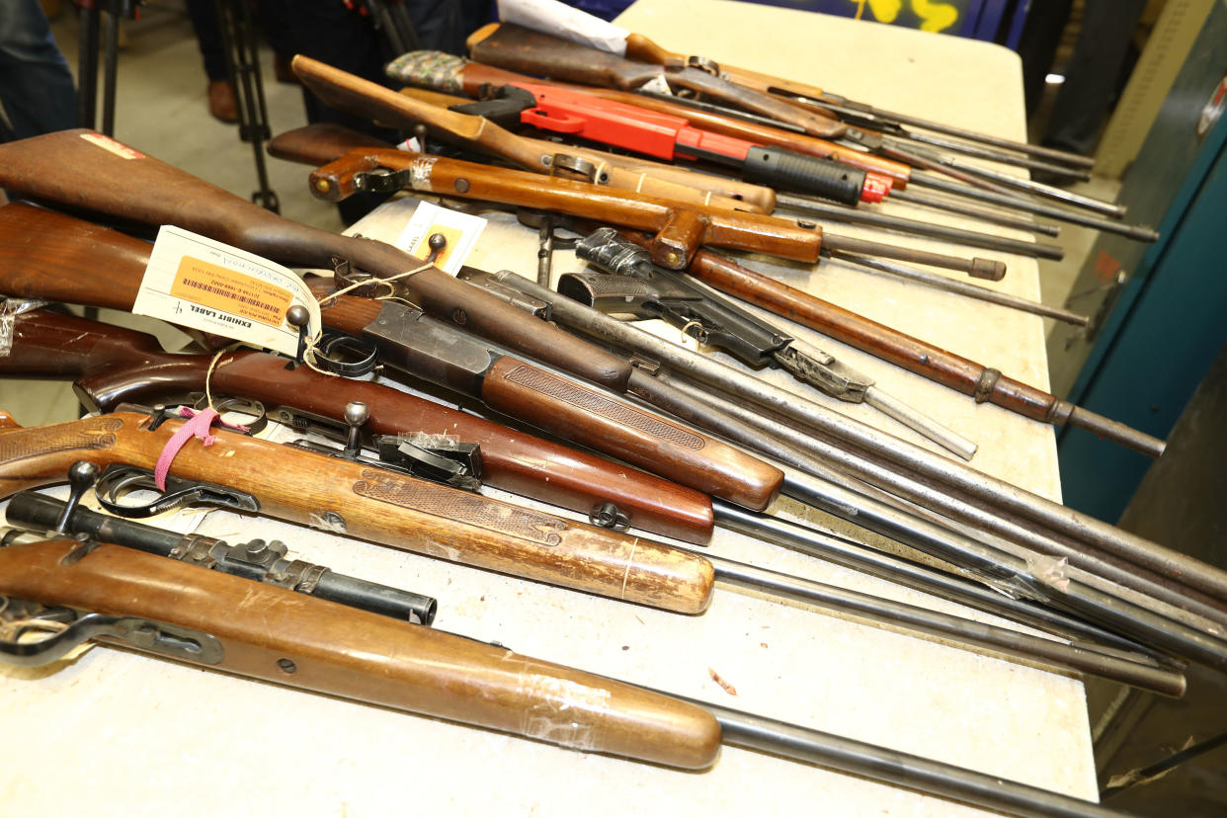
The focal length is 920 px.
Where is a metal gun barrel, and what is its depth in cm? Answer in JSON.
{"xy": [916, 226], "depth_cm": 99.8}
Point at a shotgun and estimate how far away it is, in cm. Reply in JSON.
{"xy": [626, 133], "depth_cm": 104.8}
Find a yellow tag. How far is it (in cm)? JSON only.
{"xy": [223, 290], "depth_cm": 68.8}
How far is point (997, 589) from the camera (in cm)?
66.5
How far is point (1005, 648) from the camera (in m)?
0.634
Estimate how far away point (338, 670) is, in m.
0.570
